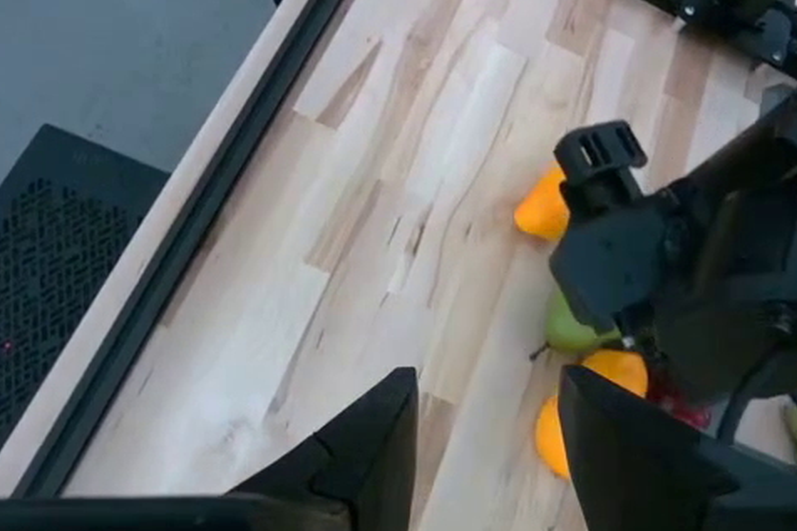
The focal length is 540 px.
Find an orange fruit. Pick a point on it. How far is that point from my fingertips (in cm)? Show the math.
Where the fingertips would meet: pixel (488, 392), depth ≈ 11.0 cm
Orange fruit: pixel (546, 431), depth ≈ 39.1 cm
Ahead = object depth - fingertip depth = 39.1 - 11.0 = 28.1 cm
Right of the fingertips ≈ 6.8 cm
Down from the fingertips ≈ 7.7 cm
Straight-line distance = √(ahead² + right² + down²) = √(28.1² + 6.8² + 7.7²) = 29.9 cm
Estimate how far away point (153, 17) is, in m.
1.337
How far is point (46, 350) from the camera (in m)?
0.602
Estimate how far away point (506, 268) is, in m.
0.454
